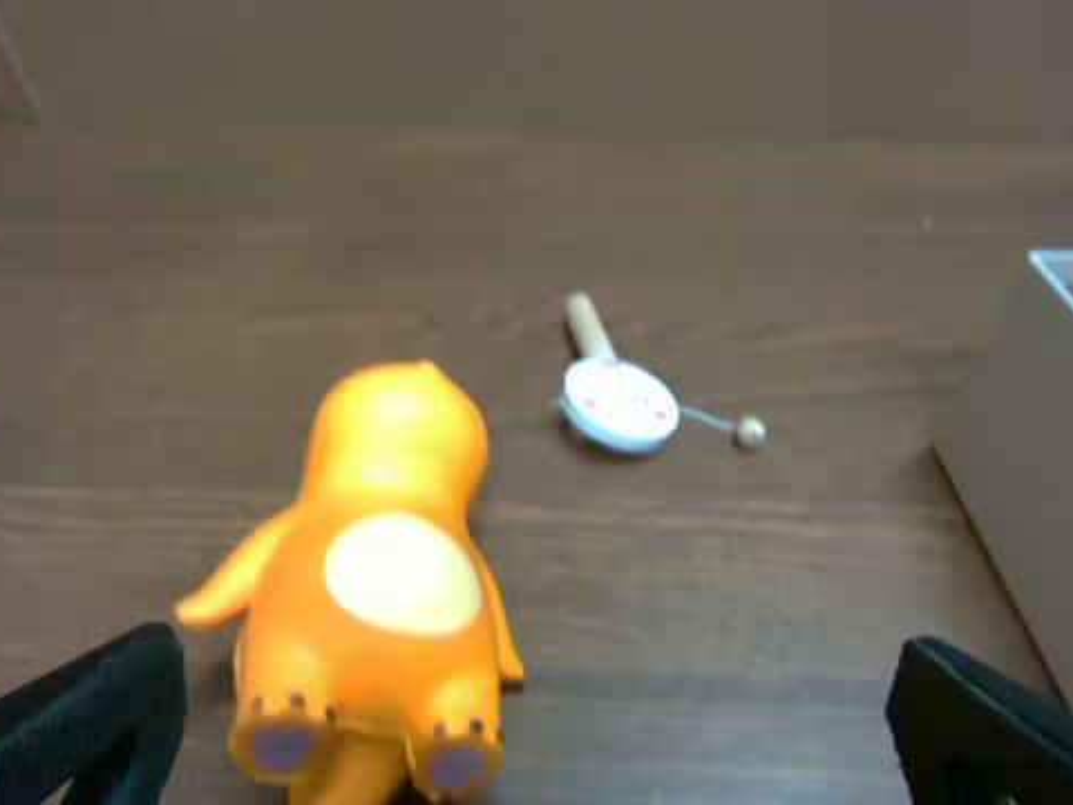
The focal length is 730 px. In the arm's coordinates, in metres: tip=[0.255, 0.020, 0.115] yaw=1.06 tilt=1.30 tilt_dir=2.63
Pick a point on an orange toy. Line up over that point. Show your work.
Orange toy: pixel (374, 656)
Going straight down, the gripper lands: below the picture
Error right in the picture: about -0.037 m
Error up in the picture: about 0.034 m
Picture right, in the arm's axes = (cos(yaw), sin(yaw)) = (cos(1.06), sin(1.06)) = (0.489, 0.872)
Picture up, in the arm's axes = (-sin(yaw), cos(yaw)) = (-0.872, 0.489)
Move = error right * picture right + error up * picture up = -0.037 * (0.489, 0.872) + 0.034 * (-0.872, 0.489) = (-0.048, -0.016) m
New position = tip + move = (0.255, 0.020) + (-0.048, -0.016) = (0.207, 0.004) m
Distance to move = sqrt((-0.048)^2 + (-0.016)^2) = 0.051 m
Lined up to begin with (within 0.02 m)? 0.051 >= 0.02, so no
